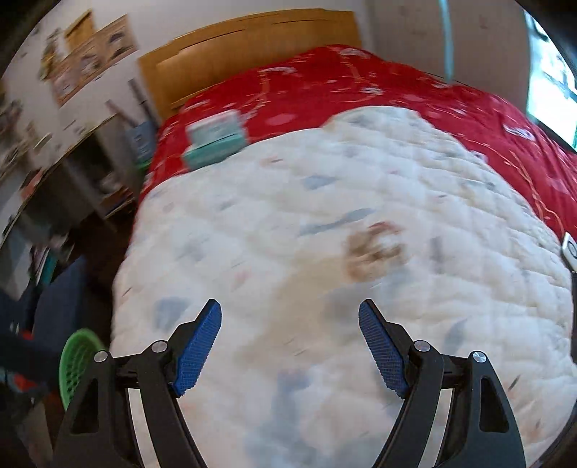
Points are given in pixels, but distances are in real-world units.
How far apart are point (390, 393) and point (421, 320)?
75 mm

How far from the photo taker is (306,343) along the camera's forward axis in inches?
7.58

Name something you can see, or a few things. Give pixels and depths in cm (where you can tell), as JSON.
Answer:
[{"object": "white quilt", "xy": [289, 202], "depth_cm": 32.2}, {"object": "wooden headboard", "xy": [252, 47]}]

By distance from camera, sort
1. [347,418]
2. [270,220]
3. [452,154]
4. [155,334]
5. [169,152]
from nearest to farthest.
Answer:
[347,418] < [155,334] < [270,220] < [452,154] < [169,152]

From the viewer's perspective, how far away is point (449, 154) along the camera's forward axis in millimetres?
349

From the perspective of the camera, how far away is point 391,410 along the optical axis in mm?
128

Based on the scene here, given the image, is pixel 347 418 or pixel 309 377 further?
pixel 309 377

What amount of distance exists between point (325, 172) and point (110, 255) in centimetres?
160.7

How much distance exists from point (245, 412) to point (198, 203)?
322mm

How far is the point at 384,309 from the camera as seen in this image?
19.5 cm

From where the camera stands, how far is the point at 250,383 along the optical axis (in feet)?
0.554

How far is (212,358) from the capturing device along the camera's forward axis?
18.6 cm

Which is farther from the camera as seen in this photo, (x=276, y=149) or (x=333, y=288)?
(x=276, y=149)

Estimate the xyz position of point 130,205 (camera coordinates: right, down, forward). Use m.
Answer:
(-1.168, -0.294, 1.327)

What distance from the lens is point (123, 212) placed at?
135.8 centimetres

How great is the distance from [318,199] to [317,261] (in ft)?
0.341

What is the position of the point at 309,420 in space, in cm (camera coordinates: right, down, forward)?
(1.8, 14.5, 14.1)

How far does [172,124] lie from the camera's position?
1053 millimetres
